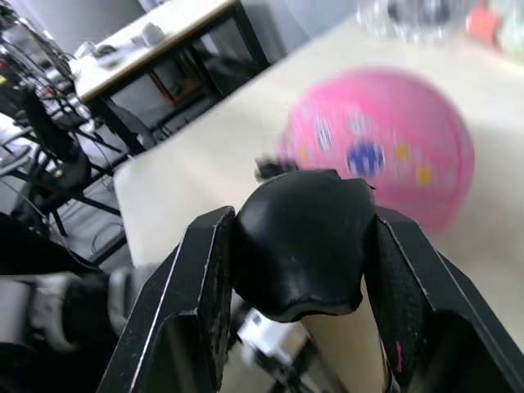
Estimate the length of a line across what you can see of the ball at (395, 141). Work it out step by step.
Real size ≈ 14.9 cm
Edges: (305, 96), (471, 180)
Apparent size = sqrt((471 - 305)^2 + (180 - 96)^2) = 186 px
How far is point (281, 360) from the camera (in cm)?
20.8
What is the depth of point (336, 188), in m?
0.089
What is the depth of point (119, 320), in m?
0.278
